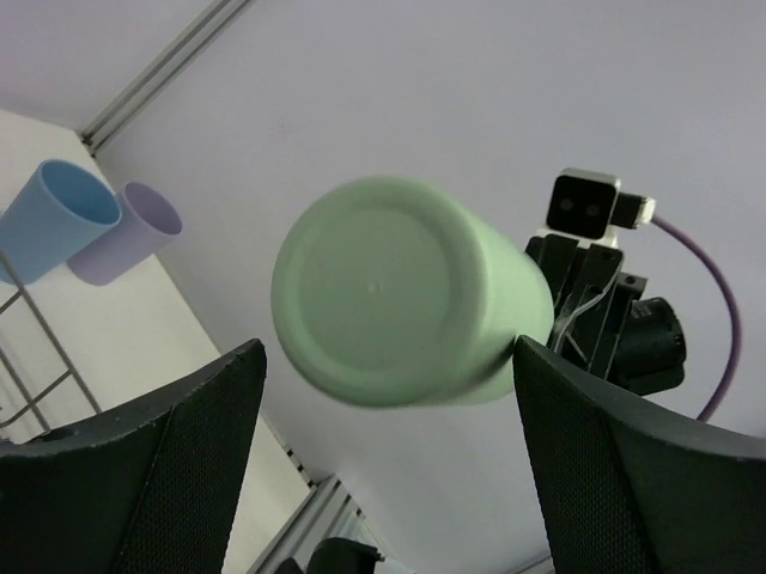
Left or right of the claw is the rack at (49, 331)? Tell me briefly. Left, as far as I can tell.
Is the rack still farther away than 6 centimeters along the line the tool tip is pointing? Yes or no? Yes.
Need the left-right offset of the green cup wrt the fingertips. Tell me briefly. Roughly 0.5 centimeters right.
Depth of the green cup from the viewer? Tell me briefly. I'd estimate 11.8 centimeters.
